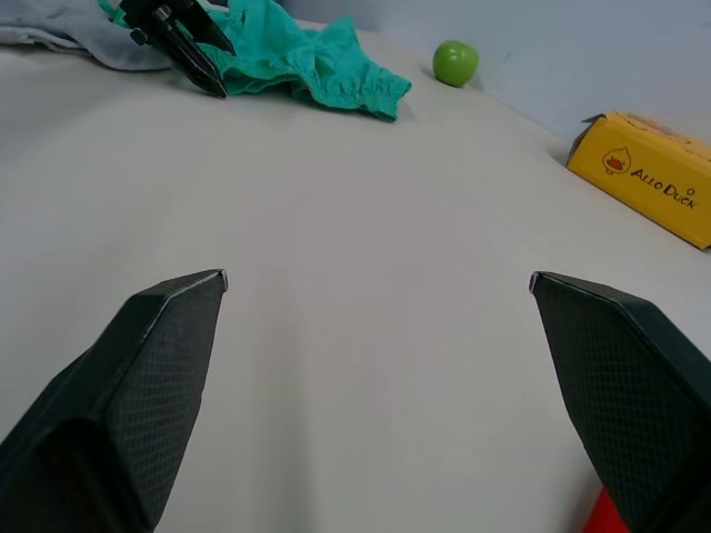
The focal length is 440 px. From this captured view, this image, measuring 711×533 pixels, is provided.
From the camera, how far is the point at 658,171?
49.2cm

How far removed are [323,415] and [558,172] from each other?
486 mm

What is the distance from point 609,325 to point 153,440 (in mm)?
74

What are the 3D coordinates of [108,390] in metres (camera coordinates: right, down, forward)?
(-0.032, 0.017, 0.056)

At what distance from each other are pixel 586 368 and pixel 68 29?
0.458 meters

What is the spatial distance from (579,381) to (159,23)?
405 millimetres

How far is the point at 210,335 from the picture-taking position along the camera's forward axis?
0.092 m

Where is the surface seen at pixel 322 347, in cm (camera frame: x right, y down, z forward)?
(-1.6, 4.0, 20.9)

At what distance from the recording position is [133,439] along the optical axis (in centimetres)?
6.0

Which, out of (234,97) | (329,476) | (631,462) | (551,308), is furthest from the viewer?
(234,97)

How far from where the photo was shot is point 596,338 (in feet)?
0.245

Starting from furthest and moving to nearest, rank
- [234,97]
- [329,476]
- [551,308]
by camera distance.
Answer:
[234,97] → [329,476] → [551,308]

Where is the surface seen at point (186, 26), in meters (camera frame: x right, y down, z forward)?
(-0.161, -0.225, 0.409)

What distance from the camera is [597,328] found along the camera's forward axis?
0.244 ft

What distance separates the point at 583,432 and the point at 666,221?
522 mm

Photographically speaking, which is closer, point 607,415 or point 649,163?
point 607,415

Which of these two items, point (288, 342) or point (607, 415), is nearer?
point (607, 415)

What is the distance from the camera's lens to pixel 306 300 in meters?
0.231

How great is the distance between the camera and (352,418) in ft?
0.600

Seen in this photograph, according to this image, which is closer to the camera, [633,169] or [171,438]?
[171,438]

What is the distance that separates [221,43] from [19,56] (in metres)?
0.178

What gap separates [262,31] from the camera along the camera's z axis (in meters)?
0.461

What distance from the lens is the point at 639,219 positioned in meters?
0.490
